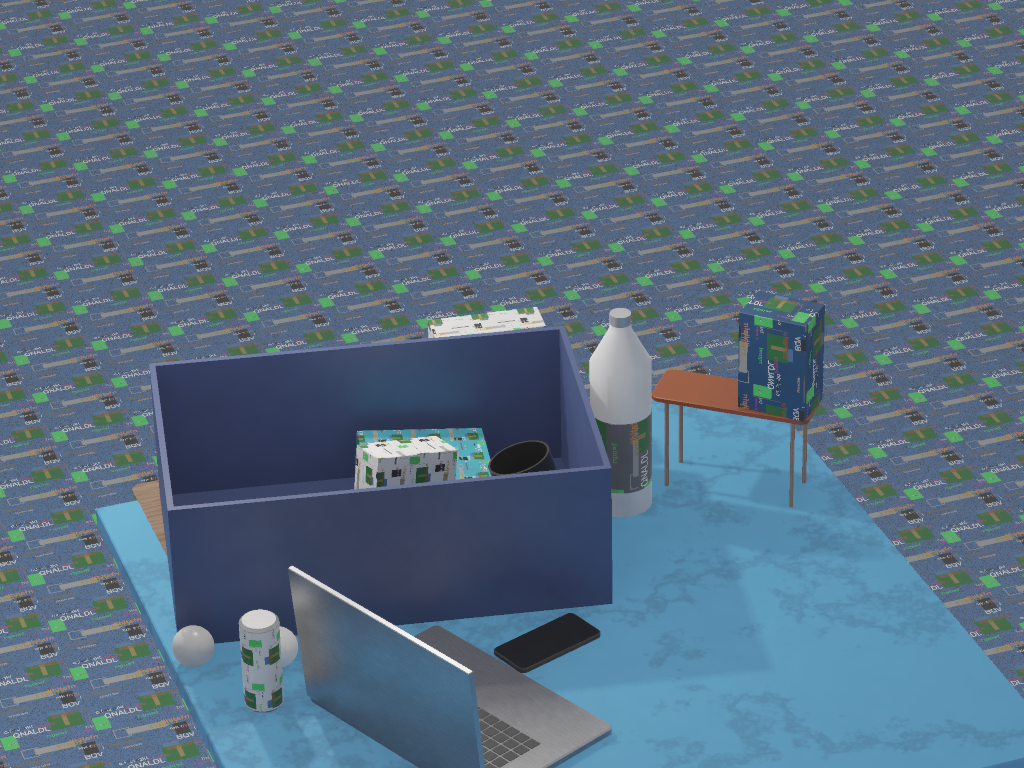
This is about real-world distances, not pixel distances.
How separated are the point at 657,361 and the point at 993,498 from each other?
79.9cm

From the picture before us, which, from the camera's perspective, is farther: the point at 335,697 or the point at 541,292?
the point at 541,292

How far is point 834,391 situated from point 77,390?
147.4 centimetres

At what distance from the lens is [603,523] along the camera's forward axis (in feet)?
16.32

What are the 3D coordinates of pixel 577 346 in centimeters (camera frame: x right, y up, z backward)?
(13.0, 7.4, -723.4)

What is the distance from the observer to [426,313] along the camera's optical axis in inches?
289.90

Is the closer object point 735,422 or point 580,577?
point 580,577

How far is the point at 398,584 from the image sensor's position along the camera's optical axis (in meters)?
4.97

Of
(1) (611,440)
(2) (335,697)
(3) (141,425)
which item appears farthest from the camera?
(3) (141,425)

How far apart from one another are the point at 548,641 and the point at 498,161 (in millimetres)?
3109

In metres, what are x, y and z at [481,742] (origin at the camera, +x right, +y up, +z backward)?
(-0.038, -0.451, -4.586)

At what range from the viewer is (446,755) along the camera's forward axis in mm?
4651

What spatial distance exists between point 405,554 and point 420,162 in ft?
10.11

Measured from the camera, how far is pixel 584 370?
23.463 ft

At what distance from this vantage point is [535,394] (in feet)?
17.44

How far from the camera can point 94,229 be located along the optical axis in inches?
303.52

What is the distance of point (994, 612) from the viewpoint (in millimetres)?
6389
